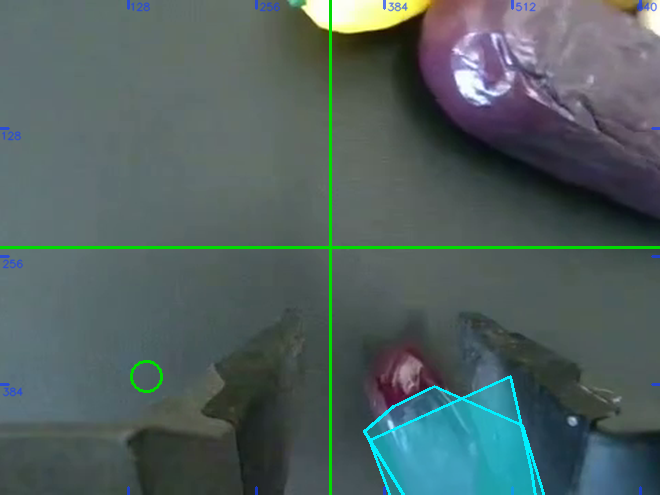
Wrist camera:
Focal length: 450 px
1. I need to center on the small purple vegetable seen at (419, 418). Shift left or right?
right
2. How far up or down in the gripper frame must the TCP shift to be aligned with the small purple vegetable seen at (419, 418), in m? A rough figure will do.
0.03 m down
